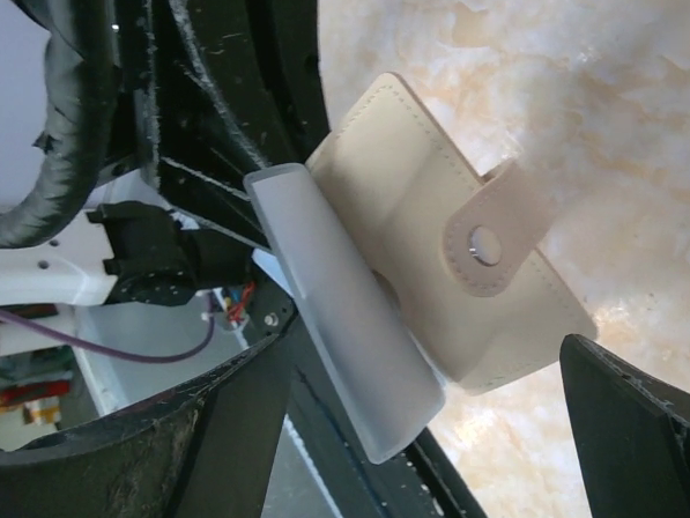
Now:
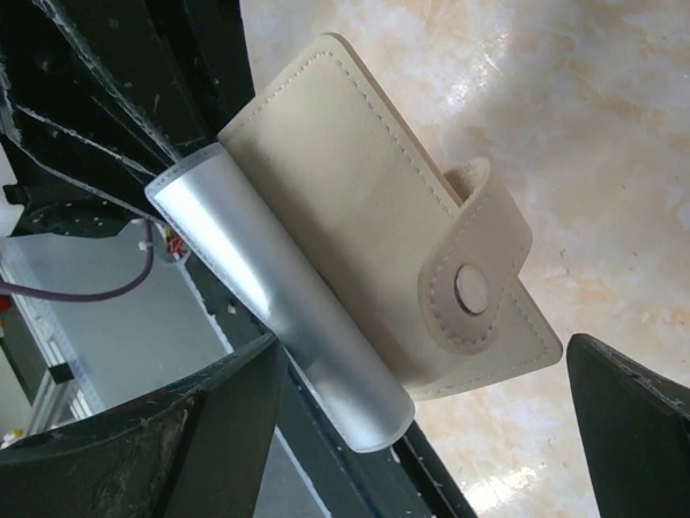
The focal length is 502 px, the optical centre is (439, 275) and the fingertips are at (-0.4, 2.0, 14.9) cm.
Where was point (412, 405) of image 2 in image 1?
[440, 392]
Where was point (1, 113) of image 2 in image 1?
[147, 166]
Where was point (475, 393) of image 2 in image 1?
[513, 439]
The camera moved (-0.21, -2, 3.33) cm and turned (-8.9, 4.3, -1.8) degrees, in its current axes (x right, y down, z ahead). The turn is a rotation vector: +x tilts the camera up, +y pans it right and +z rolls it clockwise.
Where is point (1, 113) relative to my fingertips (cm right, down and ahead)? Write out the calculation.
Same point in image 1: (147, 166)
Lens distortion: small
Without the rotation = (147, 166) rotated by (8.9, -4.3, 1.8) degrees = (83, 62)
Shift in x = 83 - 1 = 82 px
Pixels from centre = 83 - 439 = -356 px
Depth = (focal length * move right - pixels from centre * move ahead) / shift = (502 * (-0.21) - (-356) * 3.33) / 82 = (-105.42 - (-1185.48)) / 82 = 1080.06 / 82 = 13.2 cm
Right of the camera ~ -11.7 cm
Down from the camera ~ -4.3 cm
Offset = (right, down, depth) - fingertips = (-11.7, -4.3, 13.2) - (-0.4, 2.0, 14.9) = (-11.3, -6.3, -1.7) cm
Between the fingers? no
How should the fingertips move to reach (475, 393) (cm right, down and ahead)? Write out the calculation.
Same point in image 1: (513, 439)
Lens distortion: small
Without the rotation = (513, 439) rotated by (8.9, -4.3, 1.8) degrees = (469, 357)
Shift in y = 357 - 393 = -36 px
Pixels from centre = 357 - 275 = 82 px
Depth = (focal length * move down - pixels from centre * move ahead) / shift = (502 * (-2) - 82 * 3.33) / (-36) = (-1004 - 273.06) / (-36) = -1277.06 / (-36) = 35.5 cm
Right of the camera = (x - centre x) * depth / focal length = (475 - 439) * 35.5 / 502 = 2.5 cm
Down from the camera = (y - centre y) * depth / focal length = (393 - 275) * 35.5 / 502 = 8.3 cm
Offset = (right, down, depth) - fingertips = (2.5, 8.3, 35.5) - (-0.4, 2.0, 14.9) = (2.9, 6.3, 20.6) cm
Between the fingers? no
